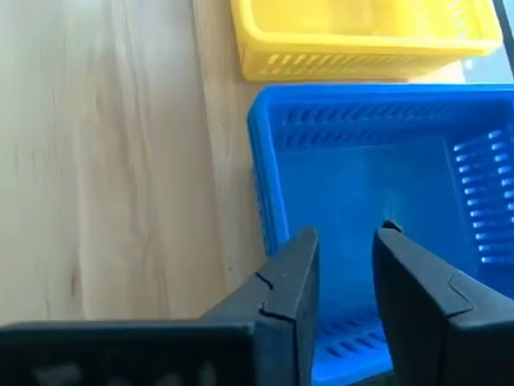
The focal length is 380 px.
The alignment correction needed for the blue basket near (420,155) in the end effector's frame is 76 mm right and 38 mm down.
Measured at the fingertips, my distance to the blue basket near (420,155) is 216 mm.
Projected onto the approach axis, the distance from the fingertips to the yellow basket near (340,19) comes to 237 mm.
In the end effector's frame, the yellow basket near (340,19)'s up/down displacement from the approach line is 64 mm up.
